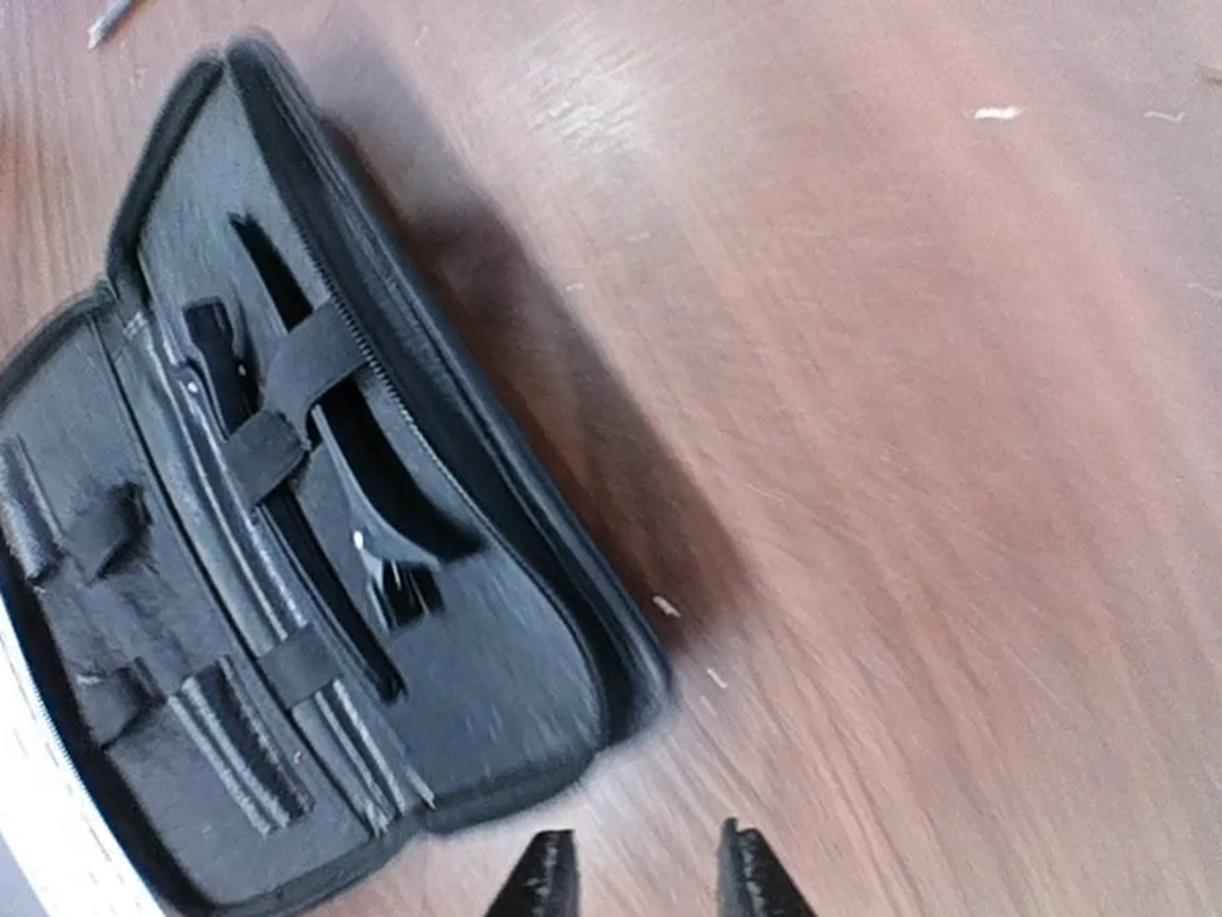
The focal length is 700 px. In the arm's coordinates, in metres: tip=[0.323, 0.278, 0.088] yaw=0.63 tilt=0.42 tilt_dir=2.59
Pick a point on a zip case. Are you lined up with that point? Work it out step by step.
Zip case: pixel (327, 630)
Where the gripper would land: (698, 699)
Offset right in the image ≈ -0.098 m
Offset up in the image ≈ 0.015 m
Image right, in the arm's axes = (cos(yaw), sin(yaw)) = (cos(0.63), sin(0.63)) = (0.808, 0.589)
Image up, in the arm's axes = (-sin(yaw), cos(yaw)) = (-0.589, 0.808)
Move = offset right · image right + offset up · image up = -0.098 · (0.808, 0.589) + 0.015 · (-0.589, 0.808) = (-0.088, -0.046) m
Goal = tip + move = (0.323, 0.278) + (-0.088, -0.046) = (0.235, 0.232) m
Distance to move = √((-0.088)² + (-0.046)²) = 0.099 m
Lined up (within 0.02 m)? 0.099 ≥ 0.02, so no
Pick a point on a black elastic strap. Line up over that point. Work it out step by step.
Black elastic strap: pixel (300, 665)
Where the gripper would land: (698, 699)
Offset right in the image ≈ -0.111 m
Offset up in the image ≈ 0.004 m
Image right, in the arm's axes = (cos(yaw), sin(yaw)) = (cos(0.63), sin(0.63)) = (0.808, 0.589)
Image up, in the arm's axes = (-sin(yaw), cos(yaw)) = (-0.589, 0.808)
Move = offset right · image right + offset up · image up = -0.111 · (0.808, 0.589) + 0.004 · (-0.589, 0.808) = (-0.092, -0.062) m
Goal = tip + move = (0.323, 0.278) + (-0.092, -0.062) = (0.231, 0.216) m
Distance to move = √((-0.092)² + (-0.062)²) = 0.111 m
Already lined up (within 0.02 m)? 0.111 ≥ 0.02, so no
